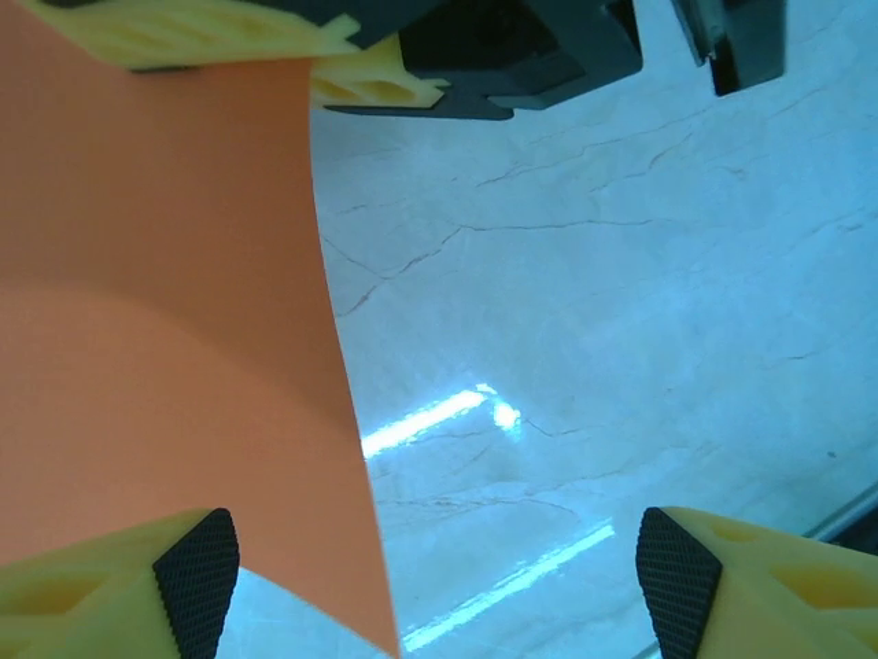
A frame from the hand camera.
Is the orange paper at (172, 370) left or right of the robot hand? Left.
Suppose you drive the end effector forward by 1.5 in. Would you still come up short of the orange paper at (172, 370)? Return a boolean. True
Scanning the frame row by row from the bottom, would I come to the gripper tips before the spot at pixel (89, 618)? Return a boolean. False.
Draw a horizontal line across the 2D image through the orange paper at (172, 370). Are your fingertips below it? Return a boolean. True.
